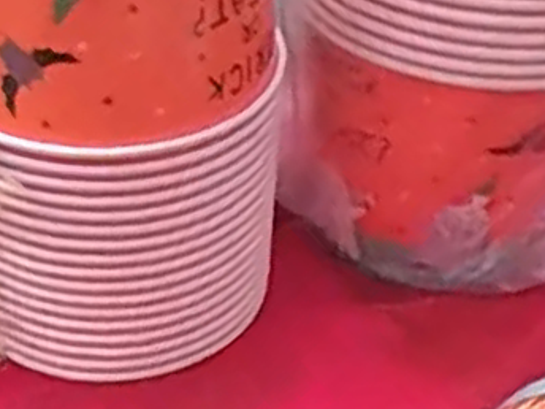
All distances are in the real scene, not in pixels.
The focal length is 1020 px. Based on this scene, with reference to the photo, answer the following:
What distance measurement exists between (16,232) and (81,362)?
7.6cm

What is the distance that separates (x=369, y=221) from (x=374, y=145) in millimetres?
50

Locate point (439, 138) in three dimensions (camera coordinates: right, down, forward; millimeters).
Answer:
(78, -31, 489)

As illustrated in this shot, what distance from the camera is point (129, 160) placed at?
16.06 inches

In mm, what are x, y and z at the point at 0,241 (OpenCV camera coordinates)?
(-119, 16, 440)

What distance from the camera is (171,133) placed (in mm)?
407

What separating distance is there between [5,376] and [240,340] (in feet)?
0.373

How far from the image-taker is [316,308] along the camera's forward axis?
1.711 ft

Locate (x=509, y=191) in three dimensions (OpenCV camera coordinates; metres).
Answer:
(0.112, -0.007, 0.500)

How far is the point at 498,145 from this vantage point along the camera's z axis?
485 mm

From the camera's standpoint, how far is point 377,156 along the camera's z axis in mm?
505

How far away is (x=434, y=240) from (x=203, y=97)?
17.0 cm

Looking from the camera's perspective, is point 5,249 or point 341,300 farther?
point 341,300

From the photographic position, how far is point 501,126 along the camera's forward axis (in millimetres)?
479

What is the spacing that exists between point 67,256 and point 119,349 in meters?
0.060

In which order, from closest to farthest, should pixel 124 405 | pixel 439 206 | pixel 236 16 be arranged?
pixel 236 16
pixel 124 405
pixel 439 206

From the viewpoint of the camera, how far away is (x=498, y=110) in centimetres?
47.4

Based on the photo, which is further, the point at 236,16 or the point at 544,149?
the point at 544,149

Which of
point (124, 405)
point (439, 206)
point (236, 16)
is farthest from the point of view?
point (439, 206)

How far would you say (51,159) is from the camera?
15.93 inches

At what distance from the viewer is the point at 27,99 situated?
1.293ft

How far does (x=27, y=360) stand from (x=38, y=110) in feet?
0.449

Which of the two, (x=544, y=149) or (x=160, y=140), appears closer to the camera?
(x=160, y=140)
